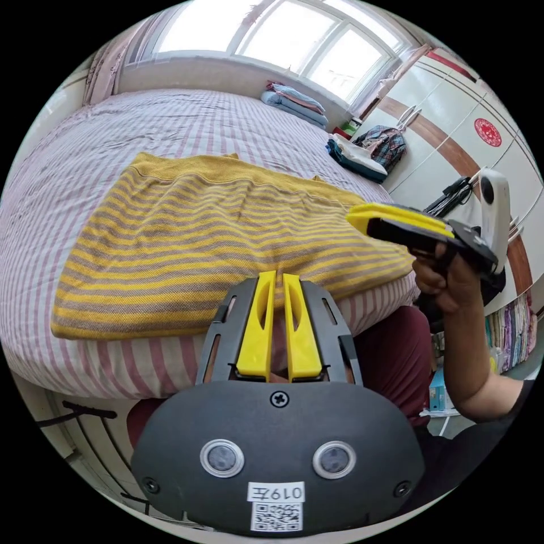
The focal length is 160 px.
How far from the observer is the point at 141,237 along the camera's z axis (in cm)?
18.7

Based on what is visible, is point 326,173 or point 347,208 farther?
point 326,173

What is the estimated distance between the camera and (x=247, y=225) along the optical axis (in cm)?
26.8

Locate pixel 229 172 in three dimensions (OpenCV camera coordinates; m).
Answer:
(-0.102, -0.236, 0.314)

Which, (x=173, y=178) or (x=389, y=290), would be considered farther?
(x=389, y=290)

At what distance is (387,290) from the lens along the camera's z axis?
0.370 metres

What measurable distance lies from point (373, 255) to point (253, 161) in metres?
0.419

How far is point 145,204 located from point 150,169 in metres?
0.103

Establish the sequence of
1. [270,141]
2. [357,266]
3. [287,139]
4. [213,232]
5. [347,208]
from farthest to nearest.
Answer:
[287,139], [270,141], [347,208], [357,266], [213,232]

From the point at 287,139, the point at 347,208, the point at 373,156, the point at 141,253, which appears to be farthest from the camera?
the point at 373,156

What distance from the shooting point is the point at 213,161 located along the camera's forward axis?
308mm

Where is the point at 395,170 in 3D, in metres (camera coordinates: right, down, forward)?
(1.472, -1.279, 1.346)

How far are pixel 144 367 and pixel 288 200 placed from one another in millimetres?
404

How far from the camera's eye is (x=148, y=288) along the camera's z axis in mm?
159

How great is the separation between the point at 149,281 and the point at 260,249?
0.167 meters

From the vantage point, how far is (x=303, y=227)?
0.309 meters

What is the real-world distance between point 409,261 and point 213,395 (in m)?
0.654

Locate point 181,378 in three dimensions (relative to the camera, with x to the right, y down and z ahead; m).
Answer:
(-0.129, 0.143, 0.172)

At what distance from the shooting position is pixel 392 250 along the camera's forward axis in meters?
0.425

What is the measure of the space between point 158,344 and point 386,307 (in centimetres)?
51.2

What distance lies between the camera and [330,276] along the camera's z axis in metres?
0.244

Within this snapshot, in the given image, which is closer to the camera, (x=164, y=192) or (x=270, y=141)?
(x=164, y=192)

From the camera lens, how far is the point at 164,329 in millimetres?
157
